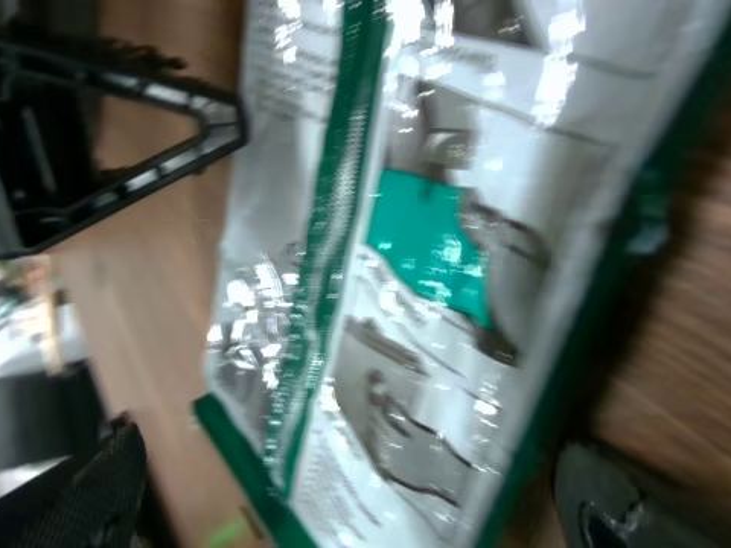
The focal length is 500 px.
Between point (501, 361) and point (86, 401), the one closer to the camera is point (501, 361).
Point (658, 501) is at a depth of 2.6 inches.
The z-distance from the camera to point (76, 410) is 85.5 inches.
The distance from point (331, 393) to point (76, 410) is 97.7 inches.
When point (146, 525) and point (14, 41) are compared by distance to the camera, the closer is point (14, 41).
